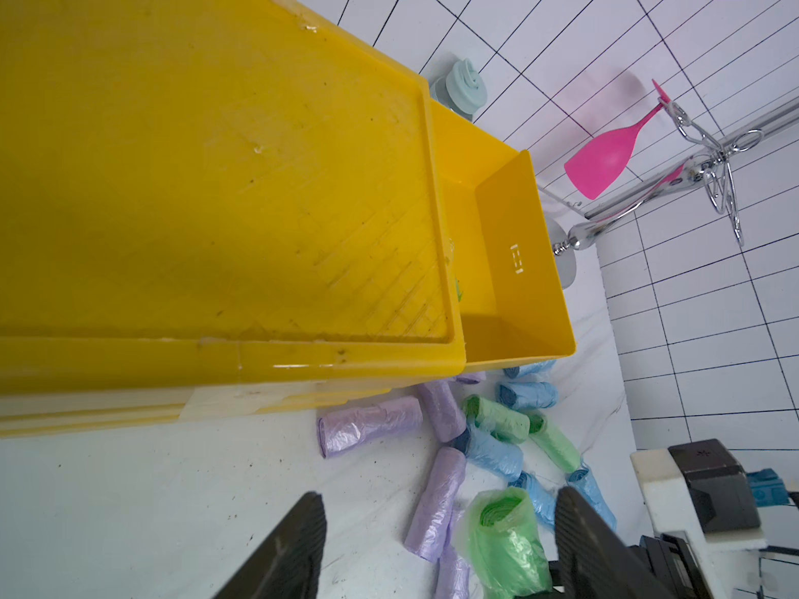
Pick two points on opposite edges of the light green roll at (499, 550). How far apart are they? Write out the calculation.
Real size ≈ 4.6 cm
Edge pixels: (467, 559), (539, 540)
Size in pixels = √((539 - 467)² + (559 - 540)²) = 74 px
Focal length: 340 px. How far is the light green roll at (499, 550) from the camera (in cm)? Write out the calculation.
Depth = focal length · real size / size in pixels = 340 · 4.6 / 74 = 21.1 cm
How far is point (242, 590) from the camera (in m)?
0.063
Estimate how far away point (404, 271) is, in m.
0.179
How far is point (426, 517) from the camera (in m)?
0.363
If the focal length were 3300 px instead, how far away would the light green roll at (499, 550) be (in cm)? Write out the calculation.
Depth = focal length · real size / size in pixels = 3300 · 4.6 / 74 = 205.1 cm
